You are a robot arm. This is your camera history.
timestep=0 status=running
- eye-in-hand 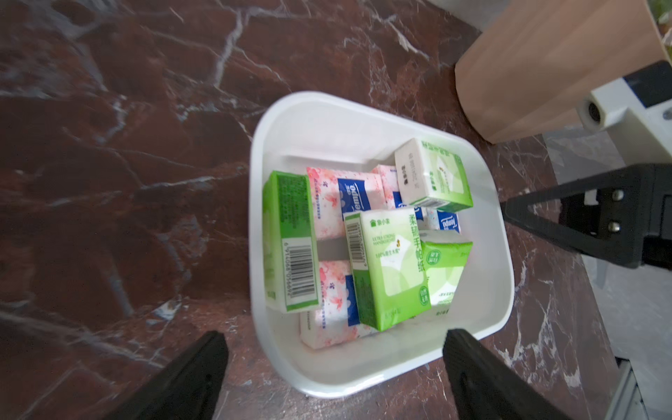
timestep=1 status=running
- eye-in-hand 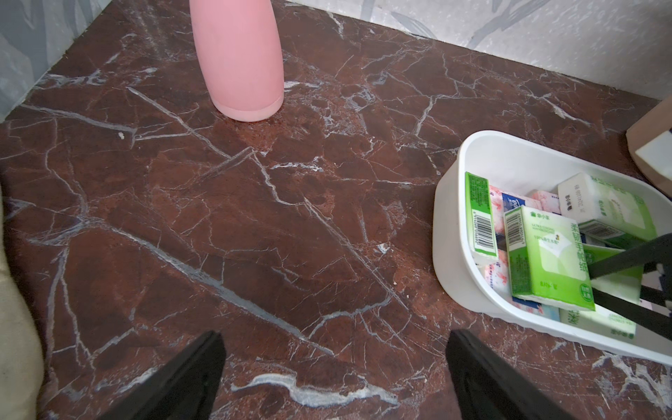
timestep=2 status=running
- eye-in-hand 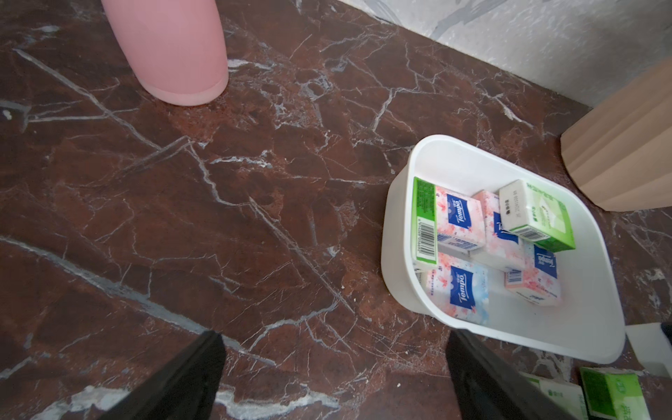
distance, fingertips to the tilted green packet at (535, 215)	10.0 inches
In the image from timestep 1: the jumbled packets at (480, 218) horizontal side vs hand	right
